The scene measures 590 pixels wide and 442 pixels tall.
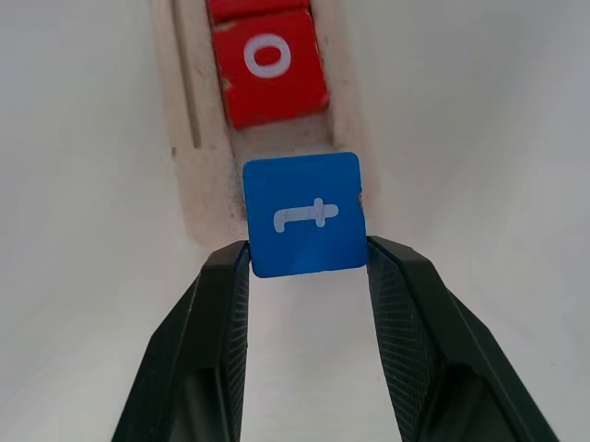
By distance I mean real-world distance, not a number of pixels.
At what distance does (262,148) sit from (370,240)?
0.047 m

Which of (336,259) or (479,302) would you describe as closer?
(336,259)

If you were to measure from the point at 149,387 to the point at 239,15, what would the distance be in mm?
108

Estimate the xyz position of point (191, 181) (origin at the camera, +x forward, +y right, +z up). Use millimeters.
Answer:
(118, -32, 12)

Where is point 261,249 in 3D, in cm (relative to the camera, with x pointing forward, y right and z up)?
(9.3, -0.7, -0.7)

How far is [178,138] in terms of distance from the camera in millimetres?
118

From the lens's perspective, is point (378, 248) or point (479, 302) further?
point (479, 302)

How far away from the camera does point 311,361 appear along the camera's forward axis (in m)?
0.104

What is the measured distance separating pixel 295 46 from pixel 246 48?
0.015 meters

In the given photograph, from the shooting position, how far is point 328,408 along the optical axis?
105mm

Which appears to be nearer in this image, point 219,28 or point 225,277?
point 225,277

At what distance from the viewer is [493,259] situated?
0.130 meters

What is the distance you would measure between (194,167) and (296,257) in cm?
4.9

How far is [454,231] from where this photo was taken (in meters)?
0.129

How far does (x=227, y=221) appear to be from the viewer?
0.382ft

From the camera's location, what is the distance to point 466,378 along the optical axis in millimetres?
58

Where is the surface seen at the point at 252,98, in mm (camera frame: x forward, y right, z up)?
(113, -11, 38)

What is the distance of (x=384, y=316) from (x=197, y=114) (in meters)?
0.085

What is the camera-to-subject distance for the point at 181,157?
0.118 metres

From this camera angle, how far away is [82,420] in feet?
0.415
